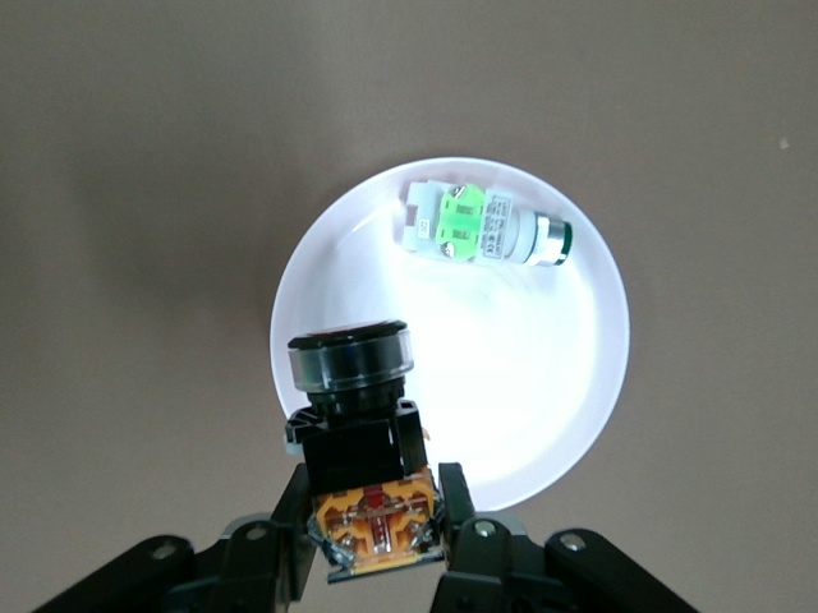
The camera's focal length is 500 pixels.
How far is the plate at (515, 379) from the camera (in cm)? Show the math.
Actual size ≈ 18.3 cm
Edges: (300, 241), (617, 396)
Size in pixels = √((617 - 300)² + (396 - 241)²) = 353 px
Depth = focal length · actual size / size in pixels = 500 · 18.3 / 353 = 25.9 cm
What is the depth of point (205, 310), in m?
0.250
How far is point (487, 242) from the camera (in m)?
0.236
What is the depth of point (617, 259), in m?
0.275
